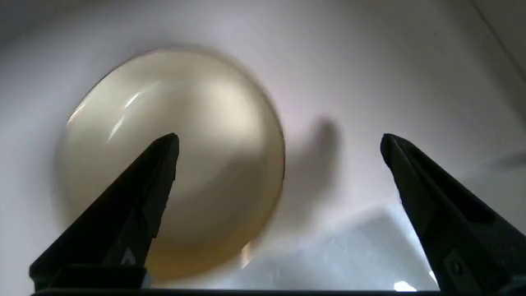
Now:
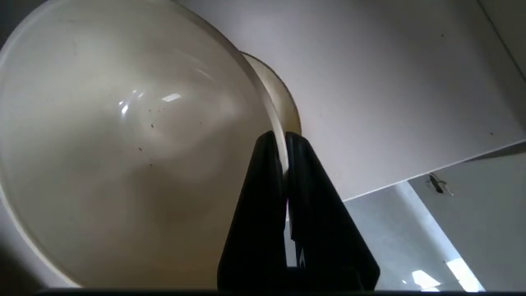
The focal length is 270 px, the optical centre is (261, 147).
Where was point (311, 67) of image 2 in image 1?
[299, 68]
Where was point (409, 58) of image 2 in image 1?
[406, 58]
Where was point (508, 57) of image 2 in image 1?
[510, 57]
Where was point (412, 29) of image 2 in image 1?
[407, 27]
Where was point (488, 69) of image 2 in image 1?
[491, 69]
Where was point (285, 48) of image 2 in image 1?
[269, 47]
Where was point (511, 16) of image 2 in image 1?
[513, 12]
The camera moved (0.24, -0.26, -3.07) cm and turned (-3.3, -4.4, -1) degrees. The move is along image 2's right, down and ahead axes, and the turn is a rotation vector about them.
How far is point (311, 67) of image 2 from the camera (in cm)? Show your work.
Same point in image 1: (299, 68)
Lens distortion: small
With the camera's turn undone = (299, 68) rotated by (3.3, 4.4, 1) degrees = (323, 50)
Parallax in y = 50 - 67 = -17 px
Pixels from centre = 50 - 147 = -97 px
Depth = (focal length · move down - pixels from centre · move ahead) / parallax = (270 · (-0.26) - (-97) · (-3.07)) / (-17) = (-70.2 - 297.79) / (-17) = -367.99 / (-17) = 21.6 cm
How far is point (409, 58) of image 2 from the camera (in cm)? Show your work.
Same point in image 1: (406, 58)
Lens distortion: small
With the camera's turn undone = (406, 58) rotated by (3.3, 4.4, 1) degrees = (439, 39)
Parallax in x = 439 - 409 = 30 px
Pixels from centre = 439 - 261 = 178 px
Depth = (focal length · move right - pixels from centre · move ahead) / parallax = (270 · 0.24 - 178 · (-3.07)) / 30 = (64.8 - (-546.46)) / 30 = 611.26 / 30 = 20.4 cm
